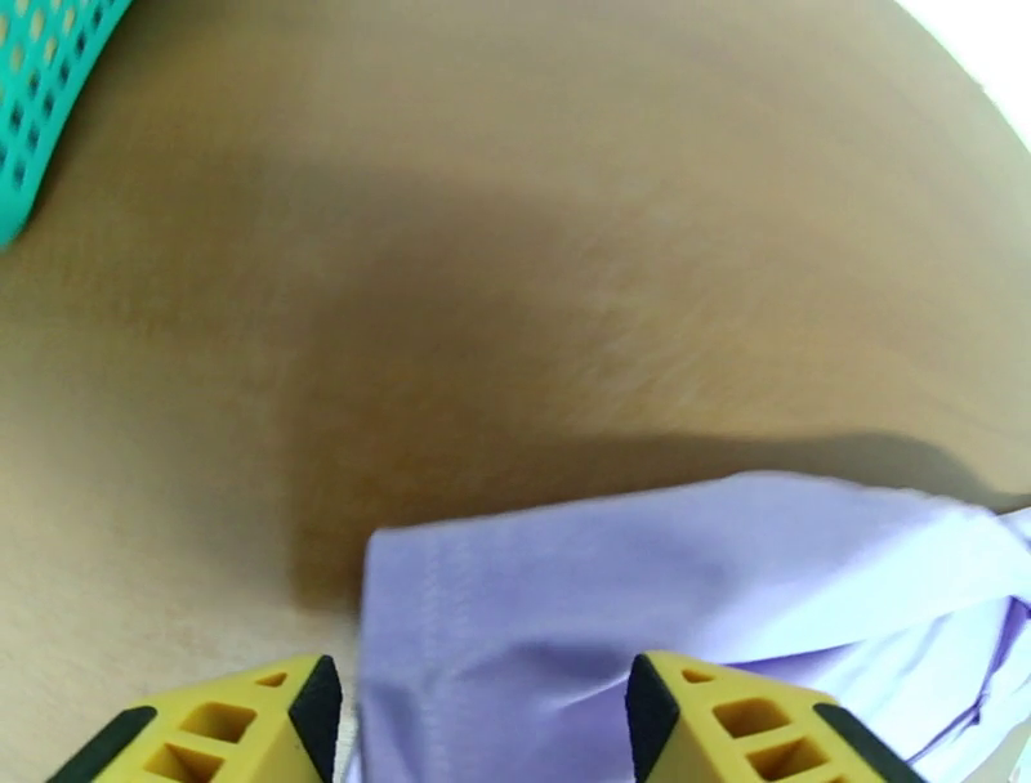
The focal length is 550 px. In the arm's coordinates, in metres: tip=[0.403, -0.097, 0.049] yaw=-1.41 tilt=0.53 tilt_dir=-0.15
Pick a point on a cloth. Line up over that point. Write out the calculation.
Cloth: at (886, 599)
Going straight down, the gripper lands at: (476, 605)
Offset right in the picture ≈ 0.144 m
Offset up in the picture ≈ -0.019 m
Picture right, in the arm's axes = (cos(yaw), sin(yaw)) = (cos(-1.41), sin(-1.41)) = (0.160, -0.987)
Picture up, in the arm's axes = (-sin(yaw), cos(yaw)) = (0.987, 0.160)
Move = offset right × picture right + offset up × picture up = 0.144 × (0.160, -0.987) + (-0.019) × (0.987, 0.160) = (0.004, -0.145) m
New position = tip + move = (0.403, -0.097) + (0.004, -0.145) = (0.407, -0.242) m
Length of the move = √(0.004² + (-0.145)²) = 0.145 m
Lined up before the move (within 0.02 m)? 0.145 ≥ 0.02, so no
